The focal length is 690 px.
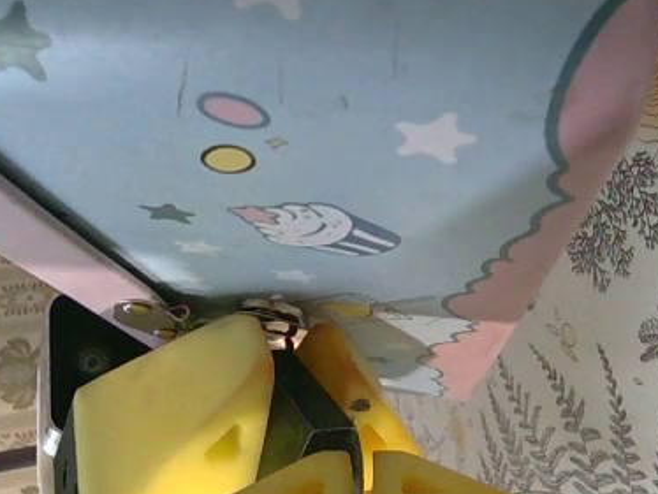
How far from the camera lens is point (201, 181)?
69 millimetres

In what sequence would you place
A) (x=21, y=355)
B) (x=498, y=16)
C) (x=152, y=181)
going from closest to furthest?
(x=498, y=16), (x=152, y=181), (x=21, y=355)

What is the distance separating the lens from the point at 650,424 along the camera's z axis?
0.559 feet

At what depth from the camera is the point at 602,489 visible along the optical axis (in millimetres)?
198

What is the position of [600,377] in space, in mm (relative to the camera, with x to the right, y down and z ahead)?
(76, 37, 191)

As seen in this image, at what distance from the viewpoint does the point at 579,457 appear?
0.683 feet

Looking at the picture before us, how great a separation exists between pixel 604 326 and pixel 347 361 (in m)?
0.107

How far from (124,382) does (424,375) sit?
2.03 inches

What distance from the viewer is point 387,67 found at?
0.172 ft

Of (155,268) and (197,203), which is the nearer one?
(197,203)

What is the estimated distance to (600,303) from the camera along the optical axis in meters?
0.186

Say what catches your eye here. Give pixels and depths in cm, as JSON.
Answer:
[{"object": "case", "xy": [275, 37], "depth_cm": 5.3}, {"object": "padlock", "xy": [275, 324], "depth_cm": 11.0}]

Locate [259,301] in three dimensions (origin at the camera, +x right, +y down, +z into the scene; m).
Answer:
(-0.011, 0.008, 0.106)

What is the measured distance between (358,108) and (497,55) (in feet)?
0.038

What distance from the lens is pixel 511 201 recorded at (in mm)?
63

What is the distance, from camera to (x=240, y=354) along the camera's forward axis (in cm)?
10.5

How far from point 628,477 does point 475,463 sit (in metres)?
0.121

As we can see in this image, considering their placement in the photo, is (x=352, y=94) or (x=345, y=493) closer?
(x=352, y=94)
